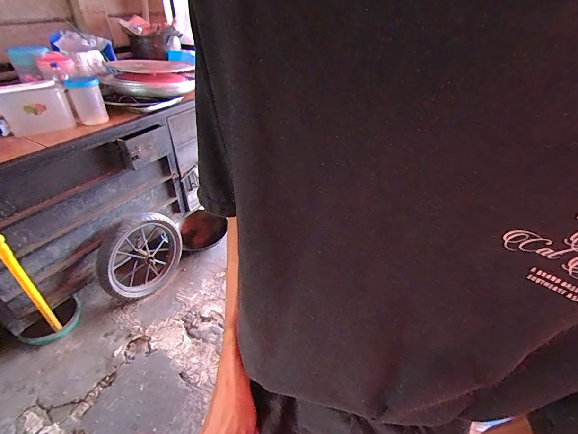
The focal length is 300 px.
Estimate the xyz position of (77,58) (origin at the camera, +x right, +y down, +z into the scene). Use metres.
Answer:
(-1.018, -0.756, 1.410)

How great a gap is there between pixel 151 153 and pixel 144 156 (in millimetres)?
48

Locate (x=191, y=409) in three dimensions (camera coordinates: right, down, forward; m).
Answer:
(-0.396, 0.774, 1.153)

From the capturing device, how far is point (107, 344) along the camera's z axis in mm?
1329

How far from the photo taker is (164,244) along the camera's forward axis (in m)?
1.584

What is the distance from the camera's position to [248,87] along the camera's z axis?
0.764 feet

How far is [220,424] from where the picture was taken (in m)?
0.339

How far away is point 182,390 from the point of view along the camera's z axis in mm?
1201

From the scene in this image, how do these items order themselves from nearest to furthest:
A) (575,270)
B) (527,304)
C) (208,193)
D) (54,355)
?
(575,270)
(527,304)
(208,193)
(54,355)

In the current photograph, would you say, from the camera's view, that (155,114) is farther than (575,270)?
Yes

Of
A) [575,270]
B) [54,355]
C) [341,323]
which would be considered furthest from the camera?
[54,355]

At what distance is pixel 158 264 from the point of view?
158.5 centimetres

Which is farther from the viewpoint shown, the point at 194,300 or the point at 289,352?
the point at 194,300

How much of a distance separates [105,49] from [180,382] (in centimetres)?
173.1

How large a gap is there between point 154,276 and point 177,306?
213 millimetres

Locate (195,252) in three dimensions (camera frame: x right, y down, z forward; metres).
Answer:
(-0.575, 0.215, 1.768)

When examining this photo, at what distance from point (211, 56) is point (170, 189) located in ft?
4.897

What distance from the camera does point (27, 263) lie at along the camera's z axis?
1.103 m

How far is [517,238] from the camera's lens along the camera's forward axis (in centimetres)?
17.9

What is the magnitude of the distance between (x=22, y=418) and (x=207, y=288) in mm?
868

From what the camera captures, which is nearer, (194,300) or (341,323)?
(341,323)

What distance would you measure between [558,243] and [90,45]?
203.9 centimetres

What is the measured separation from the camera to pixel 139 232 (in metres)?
1.536
